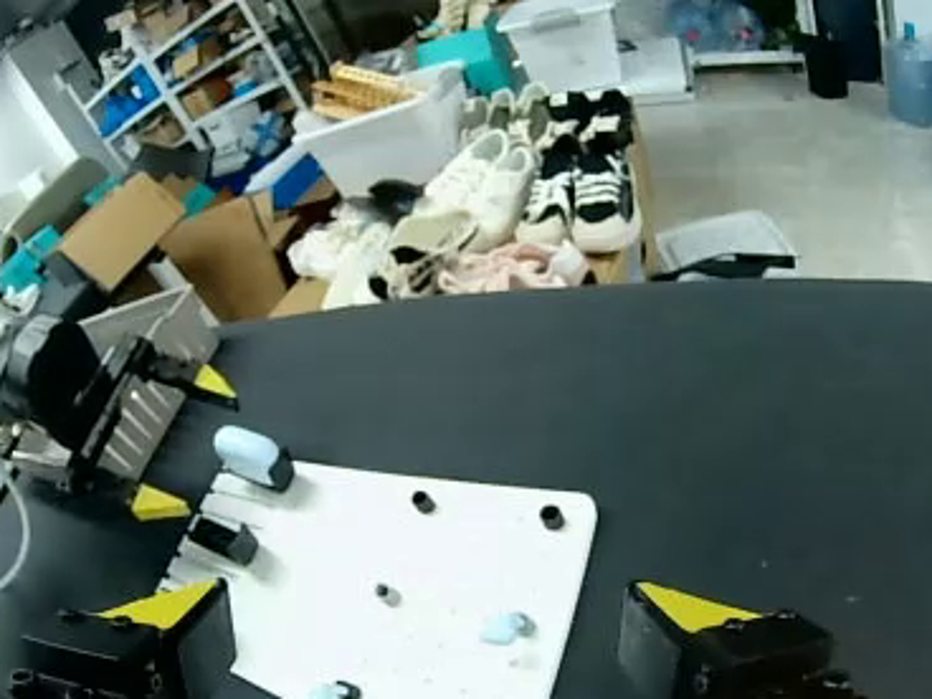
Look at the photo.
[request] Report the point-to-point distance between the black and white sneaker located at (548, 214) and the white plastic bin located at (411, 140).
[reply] 470 millimetres
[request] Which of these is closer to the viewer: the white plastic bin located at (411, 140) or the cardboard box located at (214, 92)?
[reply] The white plastic bin
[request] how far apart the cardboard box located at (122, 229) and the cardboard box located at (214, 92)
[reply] 2829 millimetres
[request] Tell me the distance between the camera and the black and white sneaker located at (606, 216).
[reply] 780 millimetres
